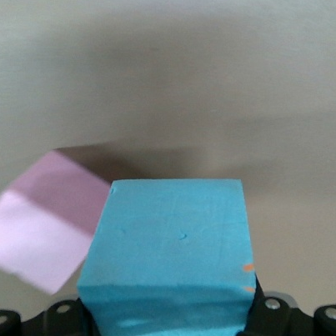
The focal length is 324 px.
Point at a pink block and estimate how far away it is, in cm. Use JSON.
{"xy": [42, 218], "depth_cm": 19.3}
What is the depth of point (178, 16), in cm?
19.3
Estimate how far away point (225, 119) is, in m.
0.219
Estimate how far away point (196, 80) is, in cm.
20.9
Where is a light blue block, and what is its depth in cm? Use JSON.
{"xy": [168, 265], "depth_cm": 11.7}
